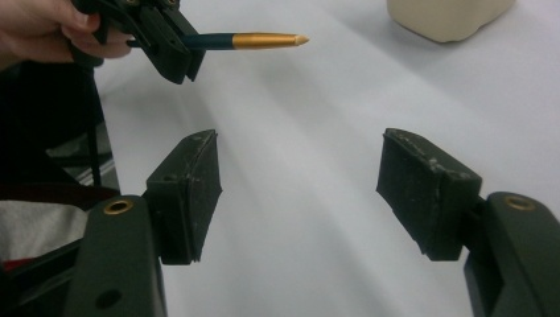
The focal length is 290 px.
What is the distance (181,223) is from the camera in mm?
74

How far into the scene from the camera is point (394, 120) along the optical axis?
0.214 meters

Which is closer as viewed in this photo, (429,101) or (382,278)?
(382,278)

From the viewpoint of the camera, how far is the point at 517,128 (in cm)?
18.3

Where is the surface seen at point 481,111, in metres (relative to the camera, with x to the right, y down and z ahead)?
(0.139, -0.032, 0.197)

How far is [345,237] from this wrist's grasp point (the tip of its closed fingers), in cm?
9.0

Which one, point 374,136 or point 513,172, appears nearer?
point 513,172

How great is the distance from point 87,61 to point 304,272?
23.2cm

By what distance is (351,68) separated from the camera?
254 millimetres

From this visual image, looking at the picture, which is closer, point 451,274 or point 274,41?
point 274,41

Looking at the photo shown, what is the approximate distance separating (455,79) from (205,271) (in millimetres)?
232

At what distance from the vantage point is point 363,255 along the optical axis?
0.175m

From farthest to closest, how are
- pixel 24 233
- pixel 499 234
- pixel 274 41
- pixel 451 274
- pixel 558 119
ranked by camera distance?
pixel 24 233, pixel 558 119, pixel 451 274, pixel 274 41, pixel 499 234

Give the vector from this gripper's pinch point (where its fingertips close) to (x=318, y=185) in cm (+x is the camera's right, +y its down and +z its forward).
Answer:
(2.0, 1.3, 9.5)

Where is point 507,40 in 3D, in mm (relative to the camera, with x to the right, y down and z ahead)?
(175, -91, 219)

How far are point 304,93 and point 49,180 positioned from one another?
1.417ft

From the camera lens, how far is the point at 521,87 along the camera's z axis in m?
0.196

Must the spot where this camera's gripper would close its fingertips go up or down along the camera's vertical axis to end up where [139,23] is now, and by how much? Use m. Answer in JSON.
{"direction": "up", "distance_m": 0.084}

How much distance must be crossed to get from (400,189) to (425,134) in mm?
131

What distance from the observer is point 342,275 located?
6.81 inches

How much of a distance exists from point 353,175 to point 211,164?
5.22 inches

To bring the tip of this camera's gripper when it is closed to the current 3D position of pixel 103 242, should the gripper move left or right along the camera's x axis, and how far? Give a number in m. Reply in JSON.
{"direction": "left", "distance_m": 0.045}

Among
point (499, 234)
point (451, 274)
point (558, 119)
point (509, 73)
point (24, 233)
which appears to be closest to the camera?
point (499, 234)

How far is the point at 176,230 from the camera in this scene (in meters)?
0.074

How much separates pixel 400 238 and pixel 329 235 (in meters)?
0.043

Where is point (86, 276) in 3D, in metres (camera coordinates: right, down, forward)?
(-0.035, 0.021, 0.052)

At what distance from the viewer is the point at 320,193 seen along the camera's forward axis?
204 mm
